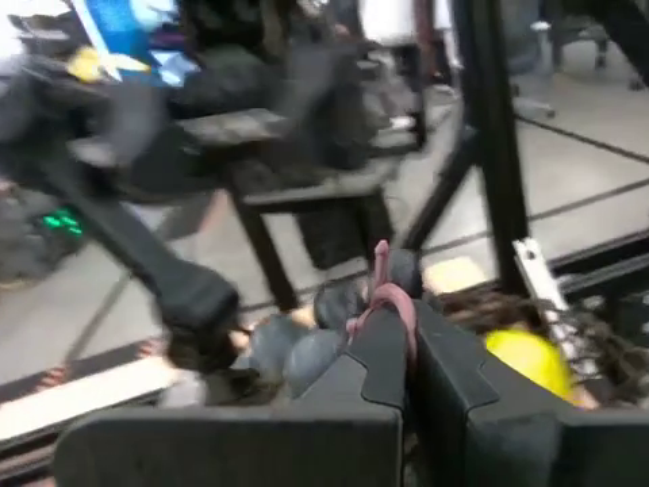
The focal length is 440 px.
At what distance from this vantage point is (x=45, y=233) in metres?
4.344

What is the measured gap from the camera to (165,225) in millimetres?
4374

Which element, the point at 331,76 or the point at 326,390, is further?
the point at 331,76

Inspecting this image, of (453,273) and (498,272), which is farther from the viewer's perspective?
(453,273)

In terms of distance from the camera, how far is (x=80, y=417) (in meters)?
0.577

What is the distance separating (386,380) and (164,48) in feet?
4.086

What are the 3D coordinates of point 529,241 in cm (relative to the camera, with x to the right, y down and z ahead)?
(21.8, -0.2, 44.9)

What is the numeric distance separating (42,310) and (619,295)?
3.850 m

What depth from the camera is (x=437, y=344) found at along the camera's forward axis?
78mm

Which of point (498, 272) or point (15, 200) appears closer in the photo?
point (498, 272)

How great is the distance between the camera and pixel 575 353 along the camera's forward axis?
1.275 ft

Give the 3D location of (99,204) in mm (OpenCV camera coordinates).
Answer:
(-229, -39, 466)

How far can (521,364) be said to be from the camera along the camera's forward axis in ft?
0.983

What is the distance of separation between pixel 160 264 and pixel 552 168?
125.13 inches

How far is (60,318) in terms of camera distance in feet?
10.505

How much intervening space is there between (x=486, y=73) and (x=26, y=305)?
4.124m

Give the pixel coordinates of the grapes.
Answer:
[296,355]

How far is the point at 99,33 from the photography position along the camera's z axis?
1019 mm
